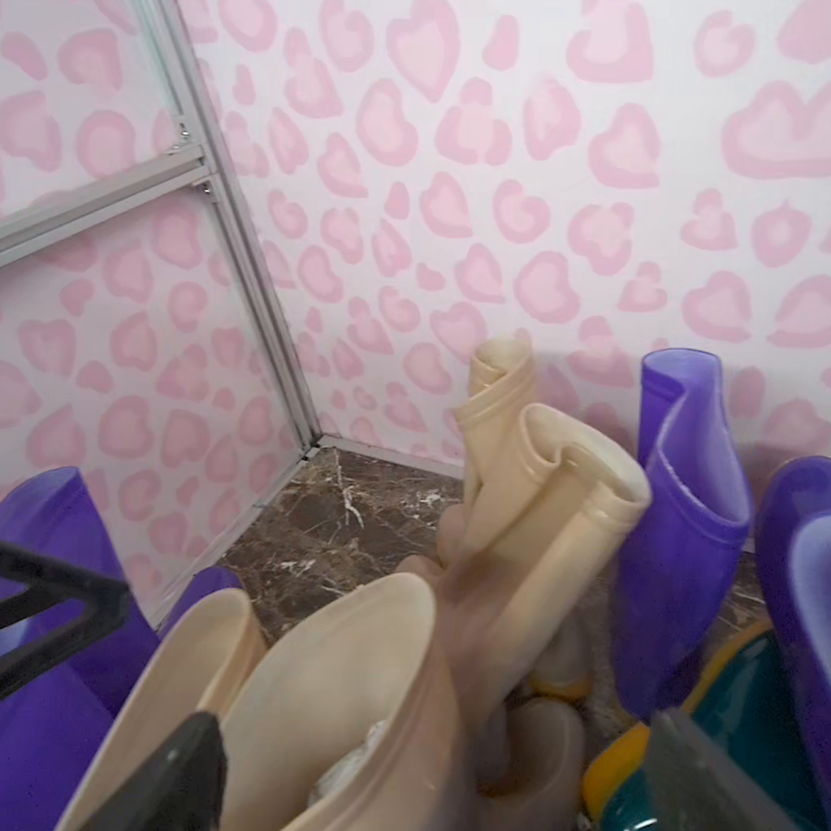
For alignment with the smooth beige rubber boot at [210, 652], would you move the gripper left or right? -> left
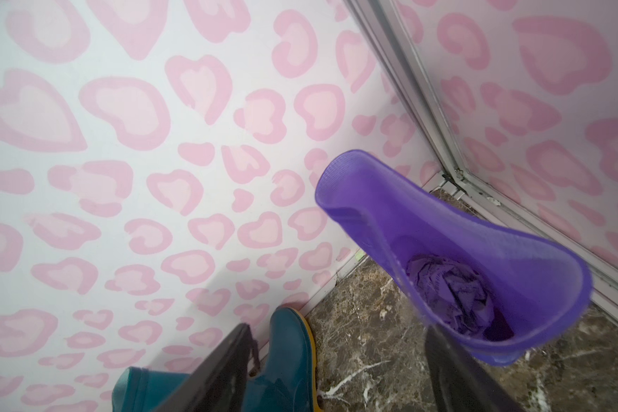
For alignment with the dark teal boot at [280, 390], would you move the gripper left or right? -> left
